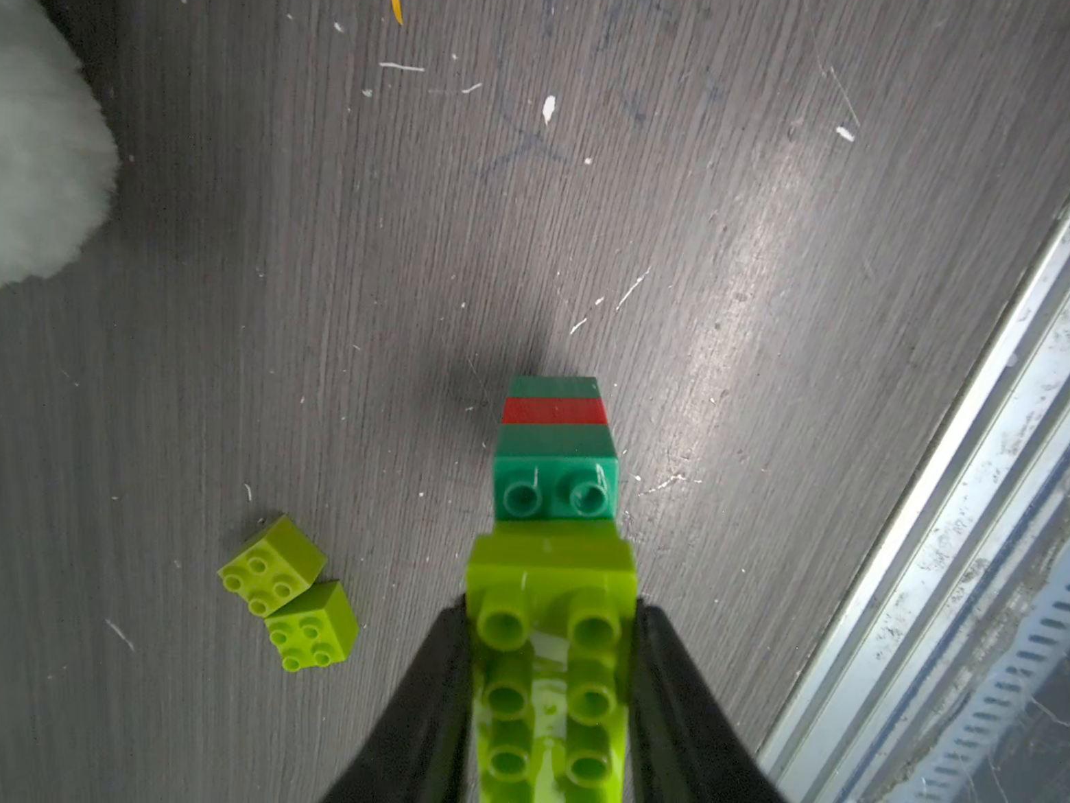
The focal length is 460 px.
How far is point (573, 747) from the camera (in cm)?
8.3
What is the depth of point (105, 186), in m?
0.159
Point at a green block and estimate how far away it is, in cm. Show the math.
Location: (276, 567)
Opposite edges: (248, 544), (297, 595)
Size in the image = √((297 - 248)² + (595 - 544)²) = 71 px
Physical size ≈ 3.2 cm
Distance from the camera = focal length · physical size / size in the image = 460 · 3.2 / 71 = 20.7 cm
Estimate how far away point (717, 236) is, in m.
0.190
